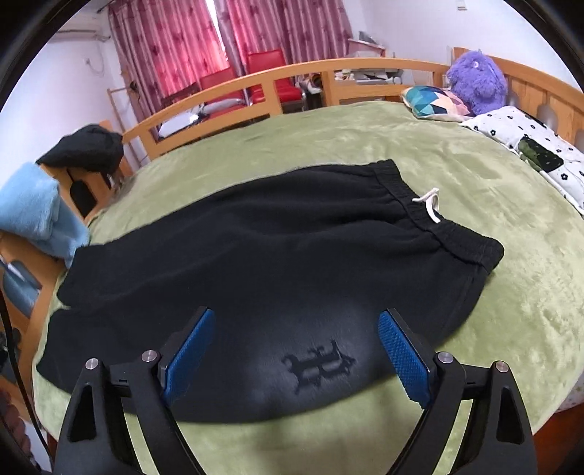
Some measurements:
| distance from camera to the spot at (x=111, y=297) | 29 cm |
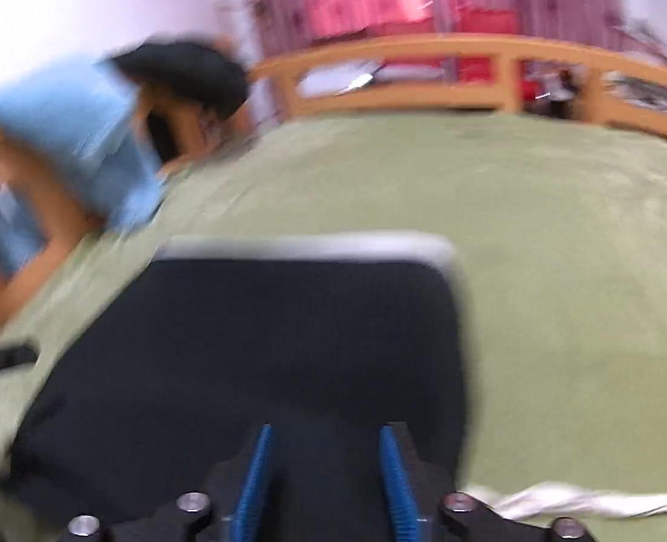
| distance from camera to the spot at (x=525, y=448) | 19 cm |
